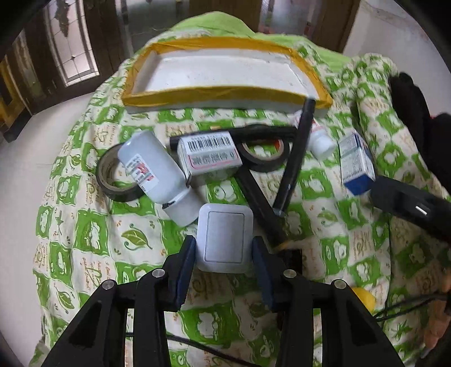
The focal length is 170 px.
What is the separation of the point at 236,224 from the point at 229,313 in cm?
7.0

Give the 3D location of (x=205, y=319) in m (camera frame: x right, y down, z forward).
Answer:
(-0.013, 0.095, 0.106)

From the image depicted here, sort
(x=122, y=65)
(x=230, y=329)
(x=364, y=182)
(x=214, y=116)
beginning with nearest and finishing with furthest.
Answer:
(x=230, y=329) < (x=364, y=182) < (x=214, y=116) < (x=122, y=65)

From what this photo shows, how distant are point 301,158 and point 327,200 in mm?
54

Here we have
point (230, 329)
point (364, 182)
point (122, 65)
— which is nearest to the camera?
point (230, 329)

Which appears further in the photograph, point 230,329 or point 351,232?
point 351,232

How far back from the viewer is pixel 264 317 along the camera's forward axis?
0.379ft

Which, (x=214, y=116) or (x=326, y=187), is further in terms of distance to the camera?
(x=214, y=116)

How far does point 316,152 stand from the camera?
17.3 centimetres

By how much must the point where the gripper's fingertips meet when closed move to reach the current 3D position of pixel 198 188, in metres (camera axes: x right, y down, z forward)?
(-0.022, -0.041, 0.028)

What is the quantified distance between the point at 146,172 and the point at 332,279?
0.185 m

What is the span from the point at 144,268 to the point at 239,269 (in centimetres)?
7.3

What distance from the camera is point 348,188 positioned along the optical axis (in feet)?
0.553

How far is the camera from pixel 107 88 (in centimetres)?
21.9

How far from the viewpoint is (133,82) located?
0.608ft

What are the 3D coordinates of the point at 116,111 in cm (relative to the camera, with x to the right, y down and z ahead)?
(-14.2, -11.1, 17.9)

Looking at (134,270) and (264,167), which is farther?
(264,167)

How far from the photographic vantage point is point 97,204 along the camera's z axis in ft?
0.412

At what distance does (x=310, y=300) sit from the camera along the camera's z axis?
55 millimetres

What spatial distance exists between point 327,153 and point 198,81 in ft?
0.703

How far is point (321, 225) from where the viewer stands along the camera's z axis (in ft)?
0.481

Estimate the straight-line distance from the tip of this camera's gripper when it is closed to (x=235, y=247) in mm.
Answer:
22

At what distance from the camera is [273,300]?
2.46 inches

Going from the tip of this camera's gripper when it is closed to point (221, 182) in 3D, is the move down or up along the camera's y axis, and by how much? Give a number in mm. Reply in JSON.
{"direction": "up", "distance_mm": 46}

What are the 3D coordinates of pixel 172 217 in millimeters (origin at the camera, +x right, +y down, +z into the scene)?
(-40, 18, 131)

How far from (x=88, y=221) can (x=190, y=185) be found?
10.1 centimetres

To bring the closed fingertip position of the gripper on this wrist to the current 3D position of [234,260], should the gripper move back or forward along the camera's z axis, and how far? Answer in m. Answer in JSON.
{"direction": "back", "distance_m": 0.023}
